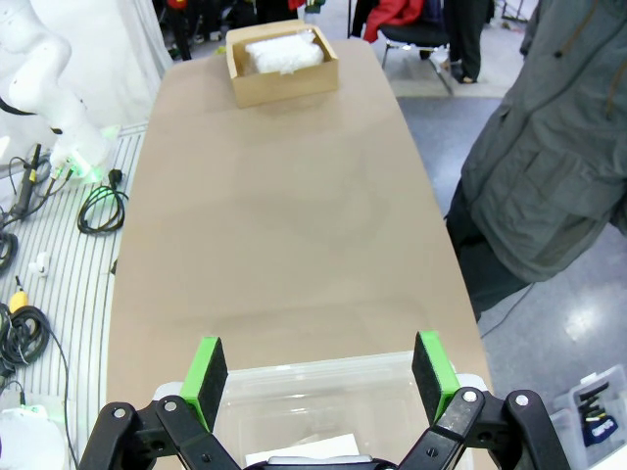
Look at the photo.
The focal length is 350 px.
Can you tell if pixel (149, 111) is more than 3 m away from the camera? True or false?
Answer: False.
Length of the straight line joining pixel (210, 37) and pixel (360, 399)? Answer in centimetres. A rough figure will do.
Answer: 304 cm.
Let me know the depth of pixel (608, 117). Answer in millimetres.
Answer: 358 mm.
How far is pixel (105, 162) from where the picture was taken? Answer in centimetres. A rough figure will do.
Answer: 90 cm.
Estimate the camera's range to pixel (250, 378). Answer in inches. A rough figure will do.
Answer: 16 in.
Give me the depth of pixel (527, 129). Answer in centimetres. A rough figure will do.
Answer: 52 cm.
